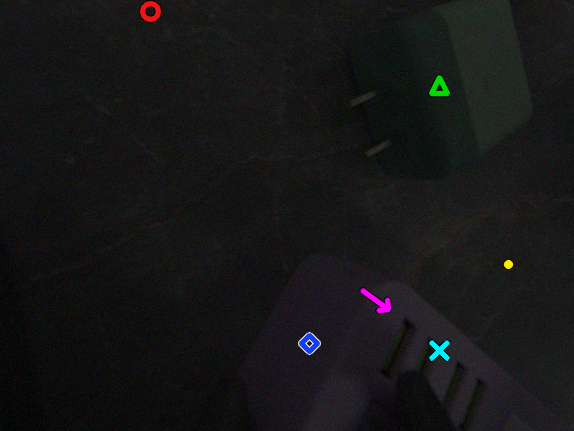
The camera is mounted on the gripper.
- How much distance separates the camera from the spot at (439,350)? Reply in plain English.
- 10.8 centimeters or so.
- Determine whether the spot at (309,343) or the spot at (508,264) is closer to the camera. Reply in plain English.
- The spot at (309,343) sits closer.
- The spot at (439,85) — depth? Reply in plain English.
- It's about 10.5 centimeters away.
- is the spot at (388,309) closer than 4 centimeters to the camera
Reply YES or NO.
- NO
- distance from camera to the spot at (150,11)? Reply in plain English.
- 9.7 centimeters.
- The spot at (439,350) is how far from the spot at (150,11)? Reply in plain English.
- I'd say 10.2 centimeters.
